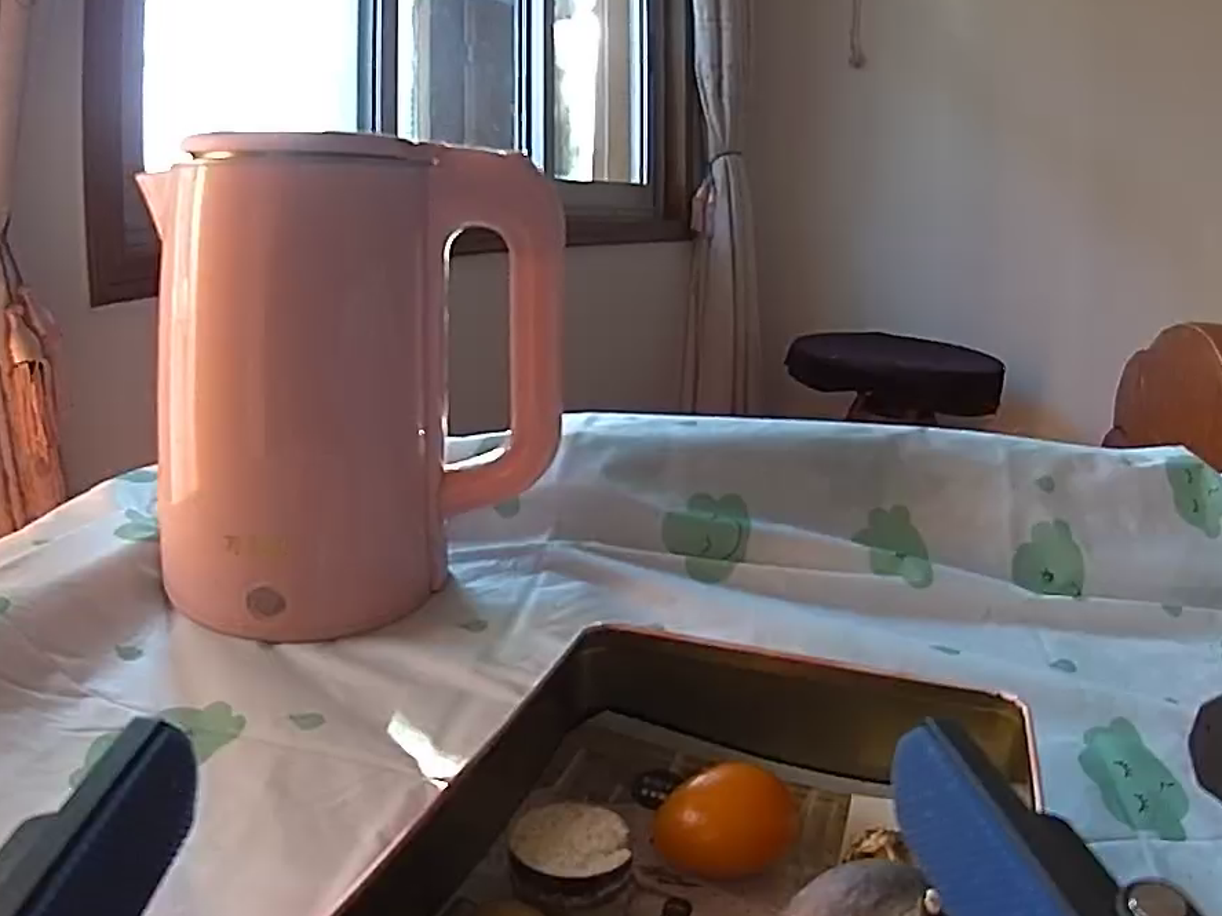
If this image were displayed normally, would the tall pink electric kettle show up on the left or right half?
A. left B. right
A. left
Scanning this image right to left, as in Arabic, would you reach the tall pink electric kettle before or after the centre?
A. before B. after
B. after
